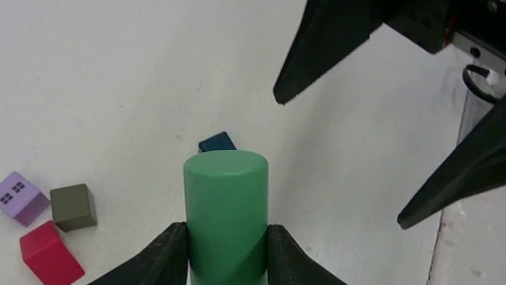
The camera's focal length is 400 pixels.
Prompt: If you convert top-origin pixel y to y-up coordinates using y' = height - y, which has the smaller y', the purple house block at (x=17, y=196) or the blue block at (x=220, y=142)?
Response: the purple house block

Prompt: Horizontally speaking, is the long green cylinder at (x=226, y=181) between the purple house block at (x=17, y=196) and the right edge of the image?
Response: yes

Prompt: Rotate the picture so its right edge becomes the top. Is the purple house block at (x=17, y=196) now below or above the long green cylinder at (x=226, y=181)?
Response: below

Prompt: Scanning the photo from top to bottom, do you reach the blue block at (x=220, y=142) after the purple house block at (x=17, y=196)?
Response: no

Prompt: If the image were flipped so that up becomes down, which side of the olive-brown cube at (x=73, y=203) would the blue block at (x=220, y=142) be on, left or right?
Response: right

